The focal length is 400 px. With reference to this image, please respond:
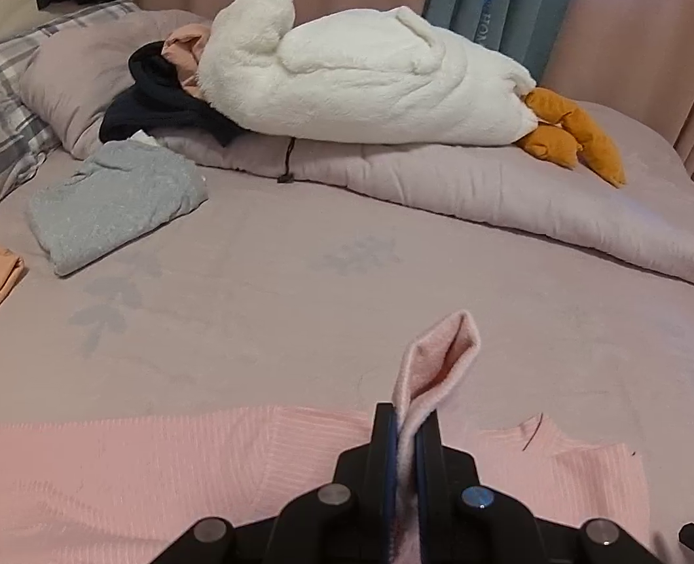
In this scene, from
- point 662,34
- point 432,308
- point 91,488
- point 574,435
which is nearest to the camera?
point 91,488

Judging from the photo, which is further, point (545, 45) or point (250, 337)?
point (545, 45)

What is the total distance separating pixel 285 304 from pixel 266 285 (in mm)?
31

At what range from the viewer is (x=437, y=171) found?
19.60 inches

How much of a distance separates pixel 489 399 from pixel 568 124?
0.54m

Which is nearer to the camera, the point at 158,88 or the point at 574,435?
the point at 574,435

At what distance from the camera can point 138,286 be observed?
364 millimetres

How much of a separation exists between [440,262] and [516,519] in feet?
1.28

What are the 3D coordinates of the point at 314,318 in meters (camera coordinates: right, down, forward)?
(-0.029, 0.032, 0.358)

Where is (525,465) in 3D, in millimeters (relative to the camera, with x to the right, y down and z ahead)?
(130, 137, 255)

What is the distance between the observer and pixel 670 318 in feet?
1.35

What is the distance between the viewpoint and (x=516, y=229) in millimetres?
512

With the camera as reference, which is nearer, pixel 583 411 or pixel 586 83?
pixel 583 411

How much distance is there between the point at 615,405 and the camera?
30.4cm

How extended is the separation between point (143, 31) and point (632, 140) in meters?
1.20

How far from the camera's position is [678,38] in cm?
72.7

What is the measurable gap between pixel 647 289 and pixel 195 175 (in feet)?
2.07

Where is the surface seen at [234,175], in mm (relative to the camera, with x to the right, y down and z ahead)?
(-163, -151, 543)

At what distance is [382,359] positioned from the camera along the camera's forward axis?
330mm

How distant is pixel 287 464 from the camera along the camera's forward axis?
0.25 m

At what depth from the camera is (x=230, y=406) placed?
28.2cm

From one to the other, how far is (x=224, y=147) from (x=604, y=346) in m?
0.55

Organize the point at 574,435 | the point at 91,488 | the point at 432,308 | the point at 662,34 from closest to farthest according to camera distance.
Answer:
the point at 91,488 < the point at 574,435 < the point at 432,308 < the point at 662,34
